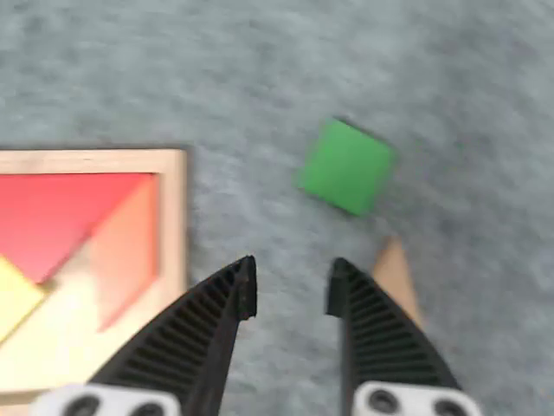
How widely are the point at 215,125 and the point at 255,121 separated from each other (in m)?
0.020

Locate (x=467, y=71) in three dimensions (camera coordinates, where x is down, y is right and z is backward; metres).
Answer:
(-0.066, 0.097, -0.197)

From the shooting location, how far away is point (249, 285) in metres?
0.117

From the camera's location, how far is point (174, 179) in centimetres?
17.9

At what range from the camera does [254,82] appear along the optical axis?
0.621 ft

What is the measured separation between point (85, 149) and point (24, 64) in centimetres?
4.7

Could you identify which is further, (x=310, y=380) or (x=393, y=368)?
(x=310, y=380)

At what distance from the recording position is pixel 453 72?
197 mm

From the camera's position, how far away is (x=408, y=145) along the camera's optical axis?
19.7cm

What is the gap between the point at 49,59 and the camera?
181 millimetres

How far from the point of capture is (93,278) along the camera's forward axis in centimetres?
18.3

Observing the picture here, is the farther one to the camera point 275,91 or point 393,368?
point 275,91

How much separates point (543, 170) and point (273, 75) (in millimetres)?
148

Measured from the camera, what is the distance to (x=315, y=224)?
0.195 metres

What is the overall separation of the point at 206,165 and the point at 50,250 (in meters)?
0.079

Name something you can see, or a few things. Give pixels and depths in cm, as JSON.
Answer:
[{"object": "wooden tray", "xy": [176, 217], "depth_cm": 18.0}, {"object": "green square", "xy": [346, 167], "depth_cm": 18.7}]

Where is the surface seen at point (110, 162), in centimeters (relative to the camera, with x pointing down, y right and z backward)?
(-1.8, -7.3, -17.7)
